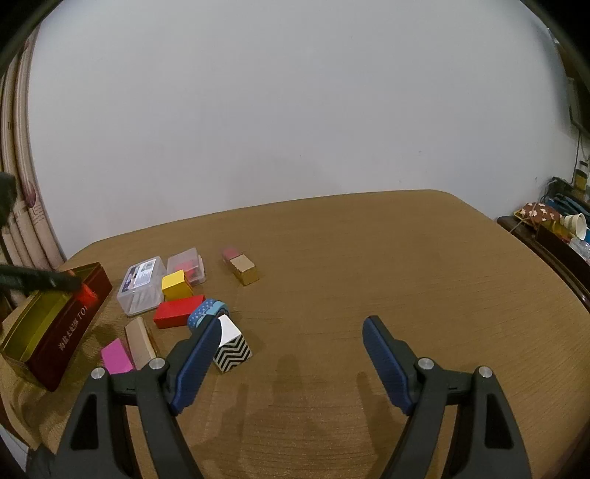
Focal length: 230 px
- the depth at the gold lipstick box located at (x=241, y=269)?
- Roughly 10.3 inches
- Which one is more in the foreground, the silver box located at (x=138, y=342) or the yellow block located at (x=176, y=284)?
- The silver box
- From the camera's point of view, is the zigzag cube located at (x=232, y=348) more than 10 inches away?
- No
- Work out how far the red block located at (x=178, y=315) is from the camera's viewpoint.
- Roughly 8.2 inches
